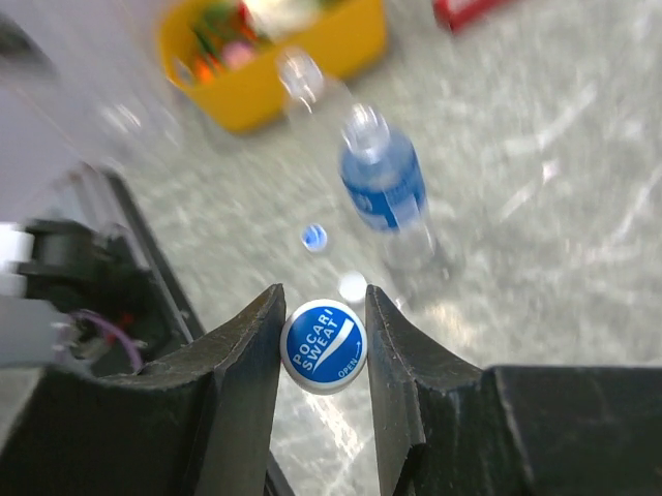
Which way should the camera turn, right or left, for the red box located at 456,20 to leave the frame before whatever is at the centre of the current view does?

left

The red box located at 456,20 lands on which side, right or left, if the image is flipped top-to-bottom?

right

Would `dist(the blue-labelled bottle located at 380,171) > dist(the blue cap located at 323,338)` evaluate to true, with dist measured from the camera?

yes

